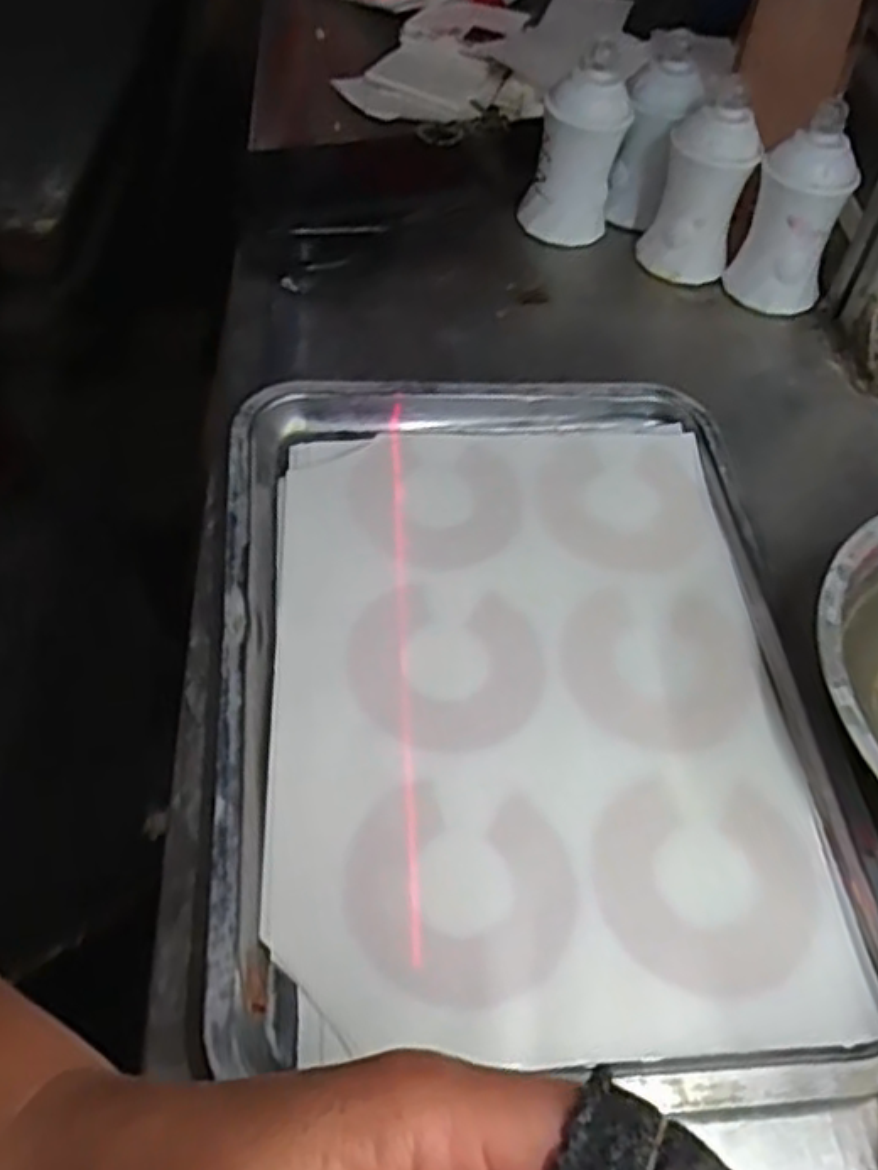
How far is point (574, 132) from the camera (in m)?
0.599
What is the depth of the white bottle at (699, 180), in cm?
61.9
